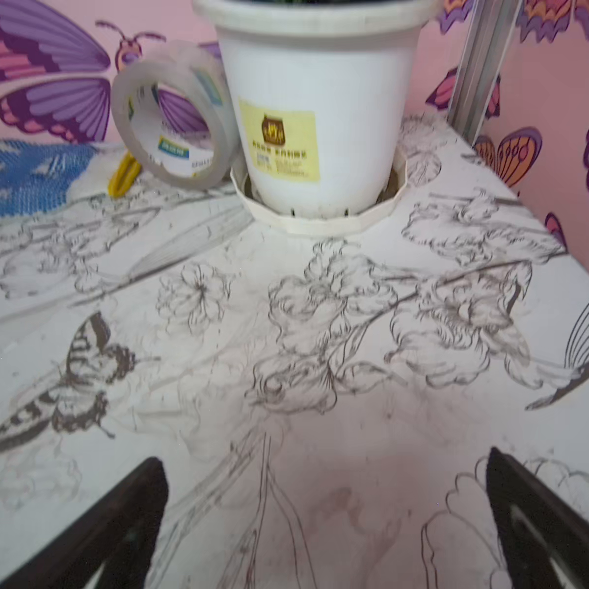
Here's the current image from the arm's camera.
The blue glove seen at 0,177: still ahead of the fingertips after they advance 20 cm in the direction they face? yes
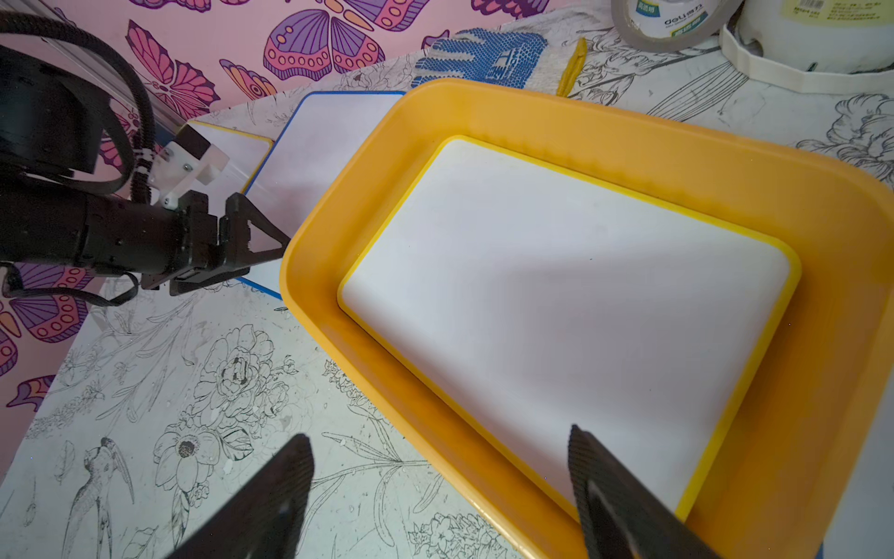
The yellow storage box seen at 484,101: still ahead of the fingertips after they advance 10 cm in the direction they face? yes
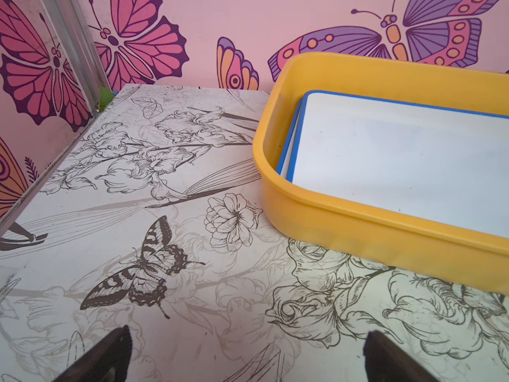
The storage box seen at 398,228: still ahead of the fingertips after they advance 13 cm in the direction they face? no
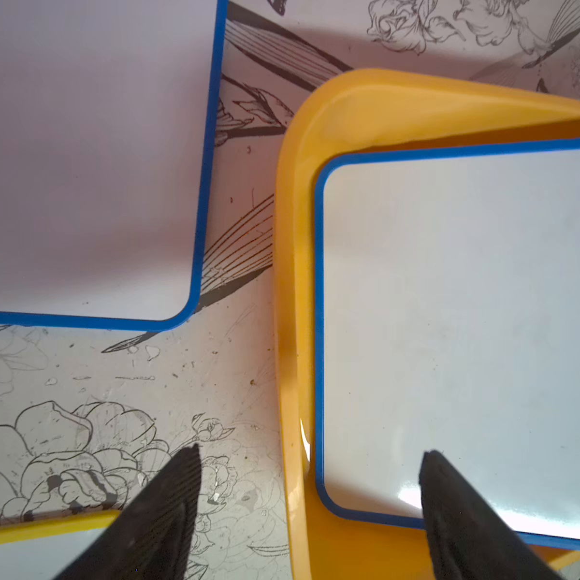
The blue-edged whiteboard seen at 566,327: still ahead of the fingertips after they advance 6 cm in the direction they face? yes
